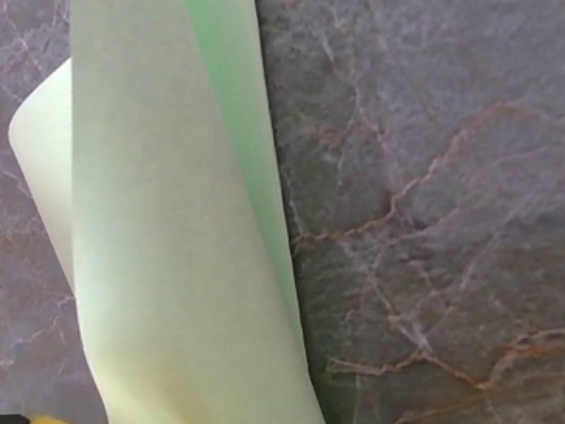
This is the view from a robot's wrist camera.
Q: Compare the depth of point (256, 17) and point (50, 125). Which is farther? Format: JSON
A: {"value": "point (50, 125)"}
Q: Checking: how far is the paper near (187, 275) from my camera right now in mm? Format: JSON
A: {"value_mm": 82}
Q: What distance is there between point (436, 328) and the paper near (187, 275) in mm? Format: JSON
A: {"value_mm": 34}
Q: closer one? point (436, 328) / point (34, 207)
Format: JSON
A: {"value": "point (436, 328)"}
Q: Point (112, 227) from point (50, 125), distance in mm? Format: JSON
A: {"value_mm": 49}
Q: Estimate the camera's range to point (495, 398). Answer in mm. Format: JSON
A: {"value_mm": 73}
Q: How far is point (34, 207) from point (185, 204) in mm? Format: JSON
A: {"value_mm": 68}
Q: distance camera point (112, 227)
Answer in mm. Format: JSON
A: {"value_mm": 83}
